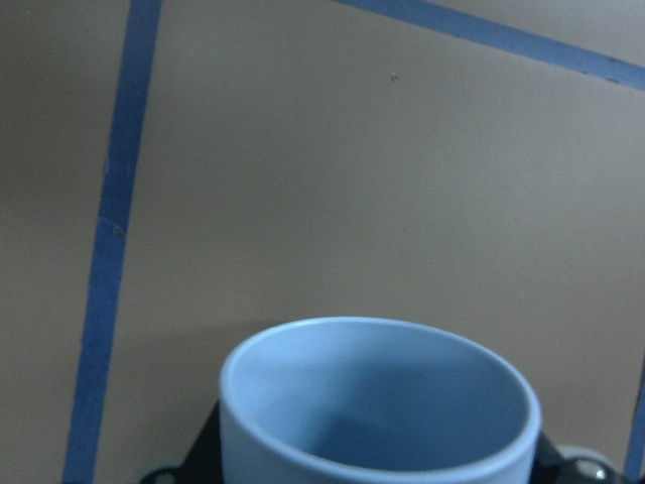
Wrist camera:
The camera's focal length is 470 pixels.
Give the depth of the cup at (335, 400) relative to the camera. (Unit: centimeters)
15.7 cm
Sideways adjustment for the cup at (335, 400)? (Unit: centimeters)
0.8 cm left
